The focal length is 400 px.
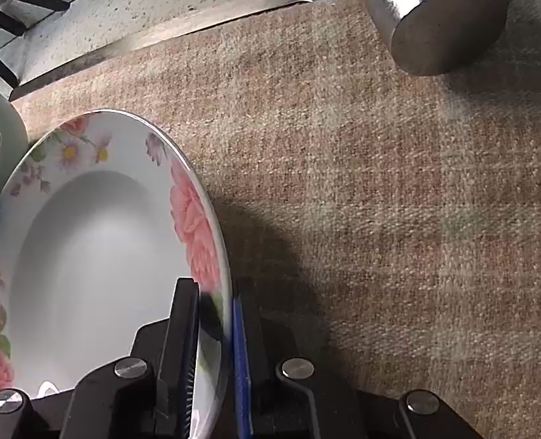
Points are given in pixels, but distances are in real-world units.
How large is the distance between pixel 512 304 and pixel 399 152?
0.064m

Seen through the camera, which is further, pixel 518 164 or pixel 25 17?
pixel 25 17

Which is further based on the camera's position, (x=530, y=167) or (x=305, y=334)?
(x=305, y=334)

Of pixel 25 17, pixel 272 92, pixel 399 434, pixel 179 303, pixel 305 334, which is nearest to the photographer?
pixel 399 434

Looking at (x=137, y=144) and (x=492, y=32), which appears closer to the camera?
(x=492, y=32)

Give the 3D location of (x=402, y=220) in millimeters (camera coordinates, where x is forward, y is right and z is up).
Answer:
(130, 44, -1)

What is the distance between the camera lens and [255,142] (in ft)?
0.532

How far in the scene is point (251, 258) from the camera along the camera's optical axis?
0.151 m

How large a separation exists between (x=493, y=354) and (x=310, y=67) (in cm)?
12.8

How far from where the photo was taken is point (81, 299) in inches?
7.12

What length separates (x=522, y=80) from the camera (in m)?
0.117

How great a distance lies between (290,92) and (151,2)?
19.7cm

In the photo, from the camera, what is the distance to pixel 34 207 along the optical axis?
0.192 meters

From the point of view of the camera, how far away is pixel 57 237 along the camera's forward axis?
19.2 cm

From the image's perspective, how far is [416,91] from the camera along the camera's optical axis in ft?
0.441

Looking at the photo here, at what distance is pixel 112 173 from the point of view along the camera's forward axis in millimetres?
170

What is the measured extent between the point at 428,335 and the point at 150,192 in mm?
117

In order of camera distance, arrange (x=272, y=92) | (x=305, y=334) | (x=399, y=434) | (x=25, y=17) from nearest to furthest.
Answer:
(x=399, y=434) → (x=305, y=334) → (x=272, y=92) → (x=25, y=17)

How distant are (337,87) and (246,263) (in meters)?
0.077

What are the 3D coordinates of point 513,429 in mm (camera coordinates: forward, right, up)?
(98, 79, -67)

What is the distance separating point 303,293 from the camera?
0.457ft

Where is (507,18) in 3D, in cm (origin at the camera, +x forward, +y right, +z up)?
(12.1, 9.3, 7.2)
